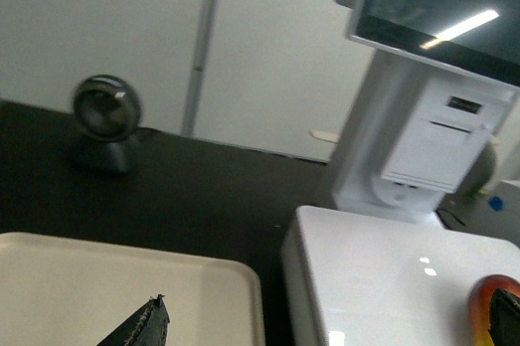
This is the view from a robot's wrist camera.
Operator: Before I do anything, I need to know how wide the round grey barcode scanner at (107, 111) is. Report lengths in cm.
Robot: 8.1
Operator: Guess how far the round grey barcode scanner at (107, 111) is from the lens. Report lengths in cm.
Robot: 55.0
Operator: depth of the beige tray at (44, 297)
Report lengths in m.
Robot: 0.402
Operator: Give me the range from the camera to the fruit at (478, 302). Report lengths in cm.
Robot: 39.6
